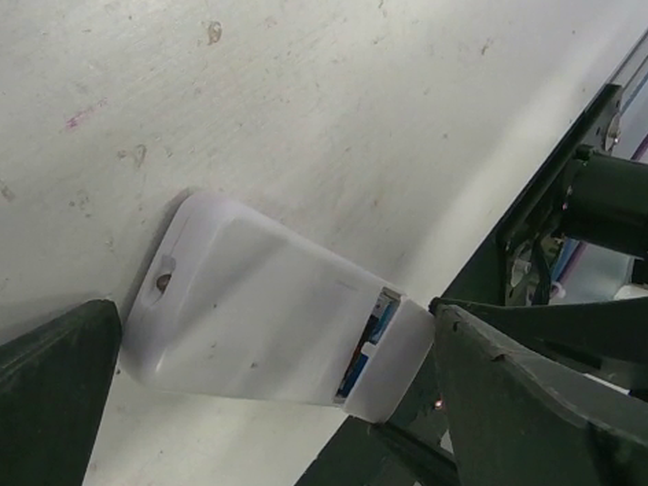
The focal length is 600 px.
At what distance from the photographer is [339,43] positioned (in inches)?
7.47

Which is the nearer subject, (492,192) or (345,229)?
(345,229)

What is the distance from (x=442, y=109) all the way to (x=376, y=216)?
0.058 meters

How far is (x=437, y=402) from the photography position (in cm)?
36.6

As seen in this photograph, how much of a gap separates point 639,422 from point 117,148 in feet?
0.381

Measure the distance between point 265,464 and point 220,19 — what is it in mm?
169

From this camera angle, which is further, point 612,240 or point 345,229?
point 612,240

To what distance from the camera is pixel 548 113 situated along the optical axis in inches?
14.57

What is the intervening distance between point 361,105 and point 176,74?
0.274ft

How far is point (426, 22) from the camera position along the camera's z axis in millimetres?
228

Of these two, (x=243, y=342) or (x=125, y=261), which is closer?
(x=125, y=261)

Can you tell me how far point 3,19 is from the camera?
0.109 m

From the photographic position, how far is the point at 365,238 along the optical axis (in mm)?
243

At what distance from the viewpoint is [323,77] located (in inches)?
7.46

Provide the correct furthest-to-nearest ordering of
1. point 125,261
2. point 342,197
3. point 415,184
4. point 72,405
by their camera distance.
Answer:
point 415,184 > point 342,197 > point 125,261 > point 72,405

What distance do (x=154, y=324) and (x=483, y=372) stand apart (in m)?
0.082

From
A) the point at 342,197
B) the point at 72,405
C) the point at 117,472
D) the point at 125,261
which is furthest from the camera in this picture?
the point at 342,197

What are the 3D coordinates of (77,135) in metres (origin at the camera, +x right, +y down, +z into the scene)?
(-0.054, -0.024, 0.128)

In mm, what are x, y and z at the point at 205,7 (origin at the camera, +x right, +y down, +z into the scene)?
(-29, -58, 145)

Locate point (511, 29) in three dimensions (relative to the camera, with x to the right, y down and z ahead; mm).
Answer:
(89, -102, 289)

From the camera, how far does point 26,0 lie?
0.364ft

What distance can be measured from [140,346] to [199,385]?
0.073ft

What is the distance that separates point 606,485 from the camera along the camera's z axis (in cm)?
6.8
